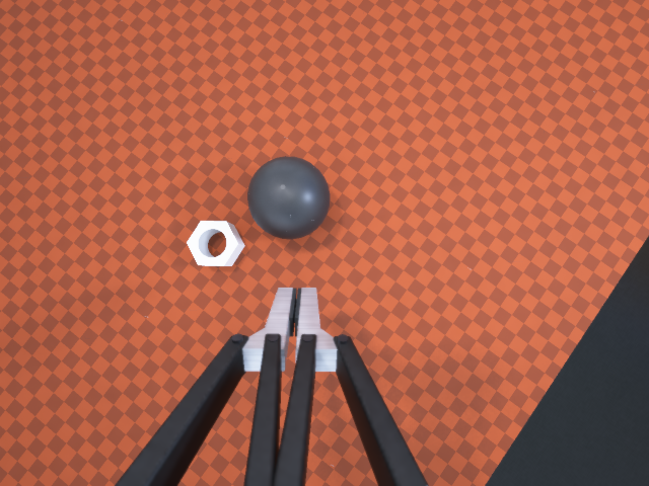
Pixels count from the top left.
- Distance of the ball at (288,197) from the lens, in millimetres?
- Looks like 208 millimetres.
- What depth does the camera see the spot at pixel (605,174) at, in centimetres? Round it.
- The camera is 27 centimetres from the spot at pixel (605,174).
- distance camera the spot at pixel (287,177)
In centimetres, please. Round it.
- Close to 21 centimetres.
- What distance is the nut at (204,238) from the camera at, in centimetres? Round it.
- Estimated at 26 centimetres.
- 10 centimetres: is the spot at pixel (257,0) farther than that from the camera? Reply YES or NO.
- YES
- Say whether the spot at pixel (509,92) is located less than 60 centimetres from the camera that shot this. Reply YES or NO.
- YES
